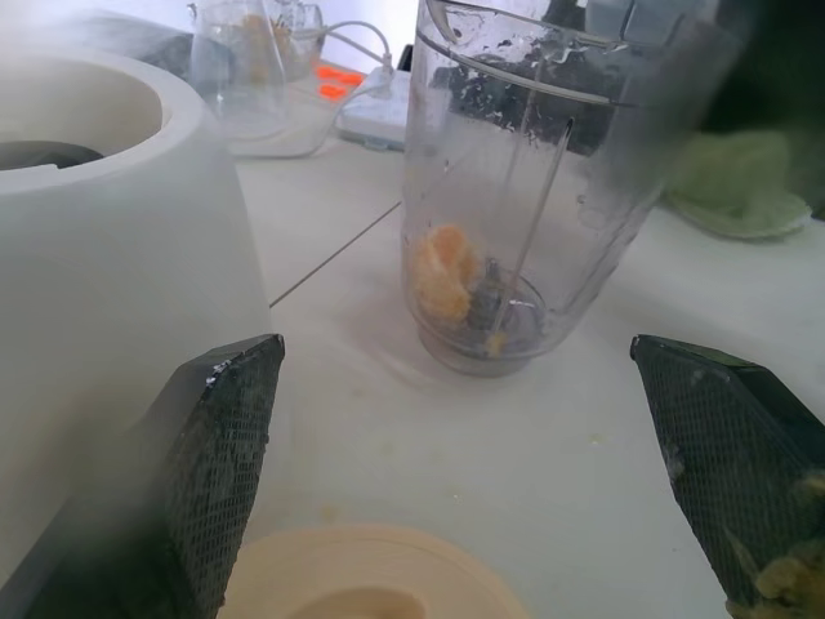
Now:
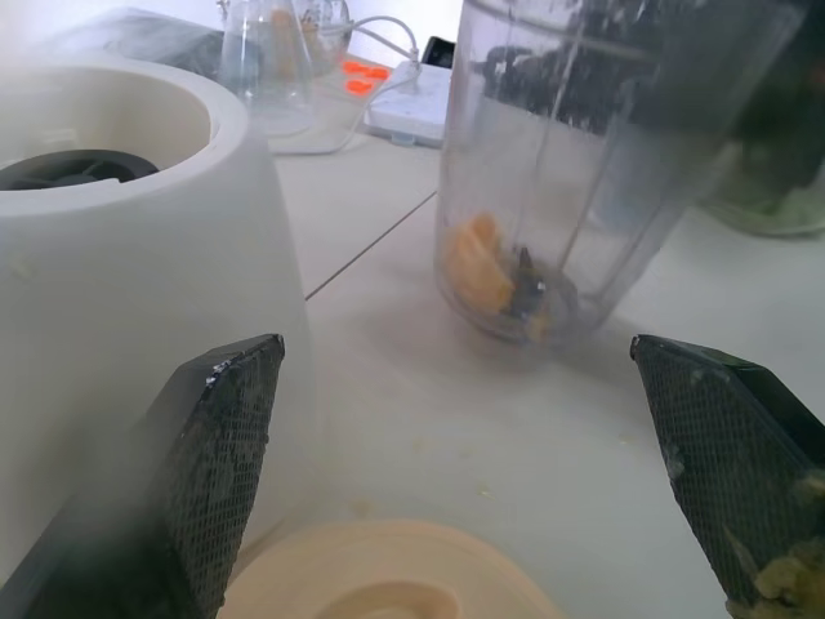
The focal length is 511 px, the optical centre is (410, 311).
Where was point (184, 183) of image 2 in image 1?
[131, 170]
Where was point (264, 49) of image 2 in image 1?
[235, 52]
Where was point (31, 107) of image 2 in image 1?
out of view
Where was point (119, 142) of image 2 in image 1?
[70, 133]
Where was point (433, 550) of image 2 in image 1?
[403, 554]
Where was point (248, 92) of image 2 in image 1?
[219, 95]
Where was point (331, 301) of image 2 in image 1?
[302, 303]
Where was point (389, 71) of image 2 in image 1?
[363, 77]
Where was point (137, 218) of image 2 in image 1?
[78, 205]
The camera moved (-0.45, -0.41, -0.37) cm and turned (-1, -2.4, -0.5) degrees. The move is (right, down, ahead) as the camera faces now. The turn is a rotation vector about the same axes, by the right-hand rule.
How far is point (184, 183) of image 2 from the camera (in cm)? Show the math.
Match in image 1: (131, 170)
Lens distortion: small
Without the rotation = (131, 170) rotated by (1, 2.4, 0.5) degrees = (158, 161)
Shift in x = 158 − 184 = -26 px
Pixels from centre = 158 − 410 = -252 px
Depth = (focal length × move right − pixels from centre × move ahead) ÷ shift = (511 × (-0.45) − (-252) × (-0.37)) ÷ (-26) = (-229.95 − 93.24) ÷ (-26) = -323.19 ÷ (-26) = 12.4 cm
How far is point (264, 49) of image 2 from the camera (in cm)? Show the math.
Match in image 1: (235, 52)
Lens distortion: small
Without the rotation = (235, 52) rotated by (1, 2.4, 0.5) degrees = (259, 43)
Shift in y = 43 − 49 = -6 px, too small to triangulate
Depth ≈ 49.7 cm
